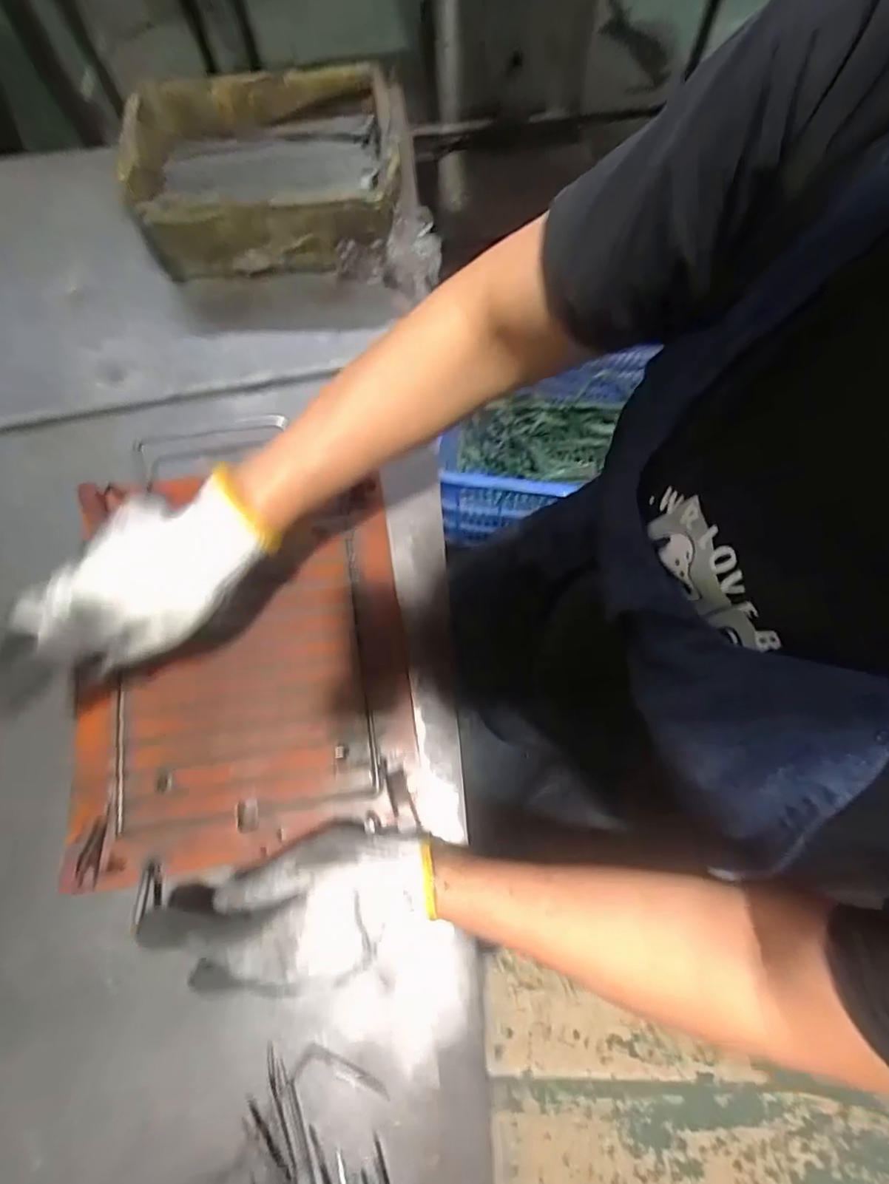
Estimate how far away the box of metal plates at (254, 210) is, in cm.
53.9
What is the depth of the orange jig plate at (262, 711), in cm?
41.4
